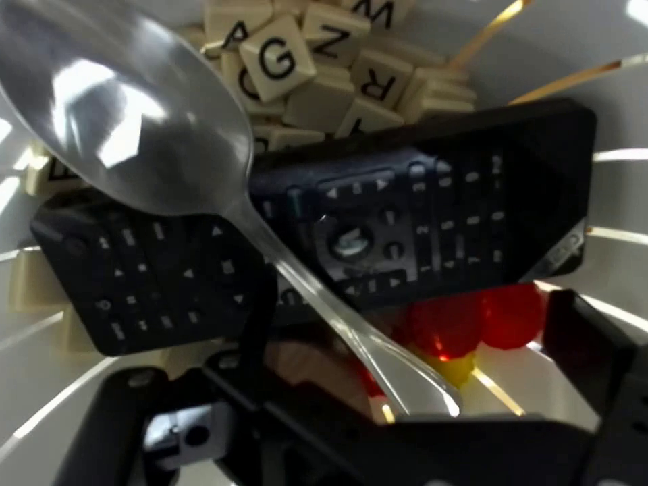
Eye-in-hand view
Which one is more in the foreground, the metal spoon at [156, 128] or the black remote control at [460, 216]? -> The closer one is the metal spoon.
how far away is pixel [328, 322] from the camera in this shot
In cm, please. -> About 16.0 centimetres.
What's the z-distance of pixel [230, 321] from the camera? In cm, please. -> I'd say 15.9 centimetres.
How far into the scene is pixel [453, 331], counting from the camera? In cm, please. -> Depth: 18.4 centimetres.
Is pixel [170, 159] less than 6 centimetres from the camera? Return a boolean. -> false
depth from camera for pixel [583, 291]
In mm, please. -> Close to 175 millimetres.
